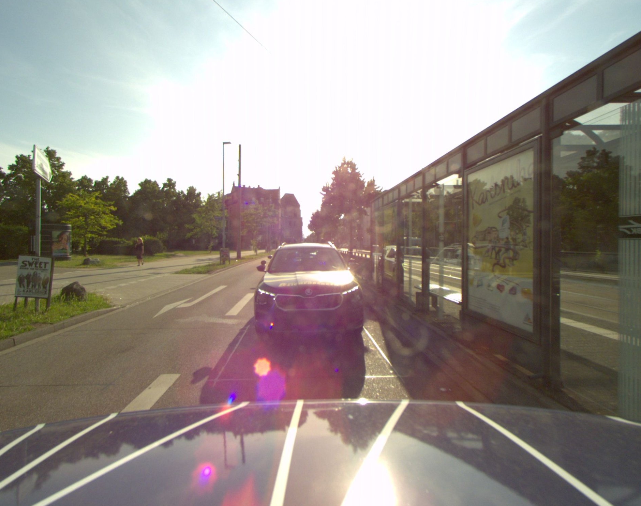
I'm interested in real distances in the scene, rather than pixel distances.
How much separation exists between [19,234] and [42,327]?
961 inches

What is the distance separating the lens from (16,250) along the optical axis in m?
22.0

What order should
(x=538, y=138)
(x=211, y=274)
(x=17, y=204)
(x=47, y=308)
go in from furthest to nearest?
1. (x=17, y=204)
2. (x=211, y=274)
3. (x=47, y=308)
4. (x=538, y=138)

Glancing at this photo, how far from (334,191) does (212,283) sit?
793 cm

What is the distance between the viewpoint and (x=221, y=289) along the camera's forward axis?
11419mm

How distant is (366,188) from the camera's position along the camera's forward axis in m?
16.8

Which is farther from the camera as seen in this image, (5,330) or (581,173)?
(5,330)

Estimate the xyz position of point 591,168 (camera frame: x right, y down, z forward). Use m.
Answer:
(3.62, -1.15, 4.40)

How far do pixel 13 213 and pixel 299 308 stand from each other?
44977 mm

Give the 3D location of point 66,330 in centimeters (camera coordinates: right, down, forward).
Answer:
(-494, 150, 576)

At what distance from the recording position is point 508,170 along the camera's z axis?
3.17m

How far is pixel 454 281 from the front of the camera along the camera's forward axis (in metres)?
14.5

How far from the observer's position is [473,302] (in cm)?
392

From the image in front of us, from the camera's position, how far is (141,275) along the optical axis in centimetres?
1427

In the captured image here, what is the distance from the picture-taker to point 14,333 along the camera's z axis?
17.3ft

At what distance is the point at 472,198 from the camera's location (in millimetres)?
3930

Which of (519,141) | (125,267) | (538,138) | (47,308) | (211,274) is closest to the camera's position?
(538,138)

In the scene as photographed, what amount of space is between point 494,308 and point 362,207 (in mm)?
14005

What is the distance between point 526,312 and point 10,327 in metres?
8.15

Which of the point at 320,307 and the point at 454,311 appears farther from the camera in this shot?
the point at 454,311

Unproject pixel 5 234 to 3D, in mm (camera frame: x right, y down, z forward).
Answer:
(-23351, -1327, 21461)

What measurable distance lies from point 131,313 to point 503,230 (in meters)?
8.14

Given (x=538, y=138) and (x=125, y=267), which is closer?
(x=538, y=138)
